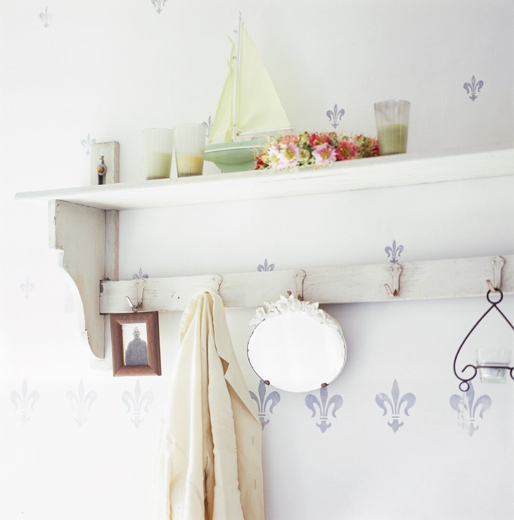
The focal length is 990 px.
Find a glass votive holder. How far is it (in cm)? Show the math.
Pixel: (392, 125)
Opposite edges: (390, 154), (393, 99)
Span in pixels = √((393 - 390)² + (154 - 99)²) = 55 px
Real span ≈ 11.2 cm
Distance from the camera = focal length · real span / span in pixels = 990 · 11.2 / 55 = 201.6 cm
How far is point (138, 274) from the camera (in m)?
2.427
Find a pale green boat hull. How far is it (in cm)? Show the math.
Pixel: (233, 155)
Opposite edges: (204, 158), (264, 143)
Span in pixels = √((264 - 204)² + (158 - 143)²) = 62 px
Real span ≈ 13.8 cm
Distance from the camera = focal length · real span / span in pixels = 990 · 13.8 / 62 = 220.4 cm
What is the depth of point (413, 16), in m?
2.215
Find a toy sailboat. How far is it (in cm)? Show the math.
Pixel: (245, 108)
Opposite edges: (237, 171), (240, 13)
Span in pixels = √((240 - 237)² + (171 - 13)²) = 158 px
Real span ≈ 35.4 cm
Distance from the camera = focal length · real span / span in pixels = 990 · 35.4 / 158 = 221.8 cm
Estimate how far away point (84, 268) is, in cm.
236.9
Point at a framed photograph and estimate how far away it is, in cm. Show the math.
Pixel: (135, 343)
Opposite edges: (133, 312), (138, 375)
Span in pixels = √((138 - 133)² + (375 - 312)²) = 63 px
Real span ≈ 14.8 cm
Distance from the camera = focal length · real span / span in pixels = 990 · 14.8 / 63 = 232.6 cm
